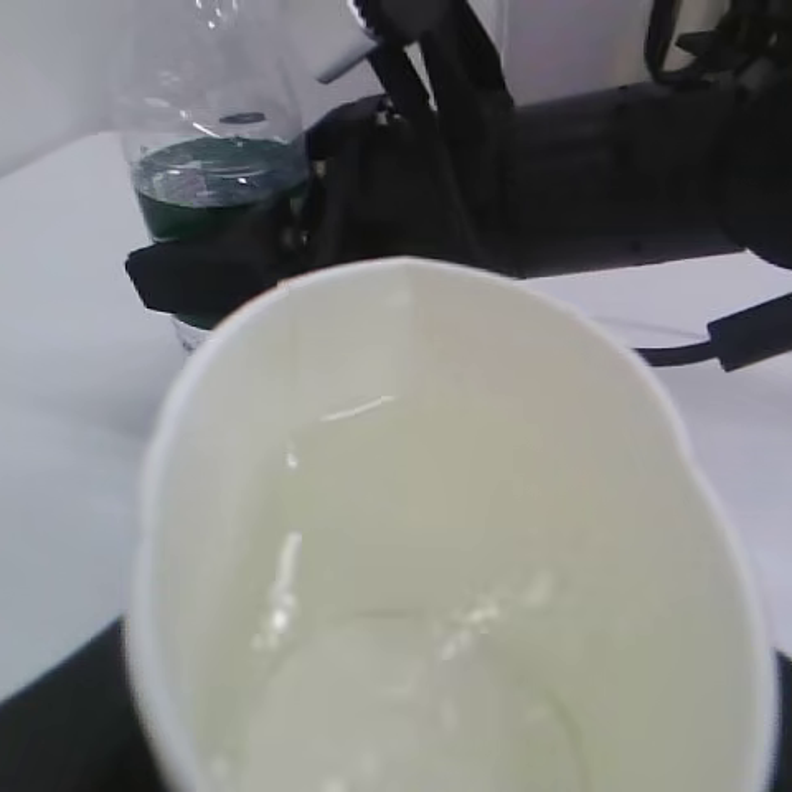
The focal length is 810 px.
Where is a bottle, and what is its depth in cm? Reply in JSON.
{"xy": [207, 116], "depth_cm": 23.6}
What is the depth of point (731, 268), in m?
0.450
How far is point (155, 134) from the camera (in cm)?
24.2
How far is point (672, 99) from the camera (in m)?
0.218
